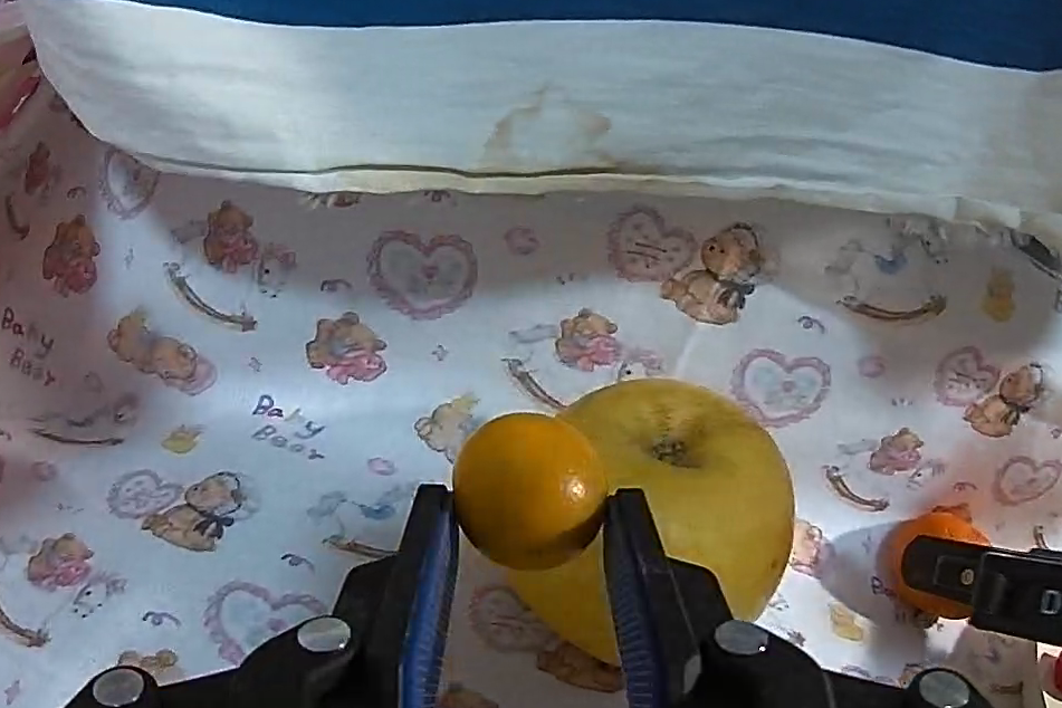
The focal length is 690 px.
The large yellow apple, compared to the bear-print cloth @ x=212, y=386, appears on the right side in the image.
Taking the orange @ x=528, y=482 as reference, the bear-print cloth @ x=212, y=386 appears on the left side in the photo.
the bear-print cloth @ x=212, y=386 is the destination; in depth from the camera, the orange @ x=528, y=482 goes farther
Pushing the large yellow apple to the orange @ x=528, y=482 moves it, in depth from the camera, closer
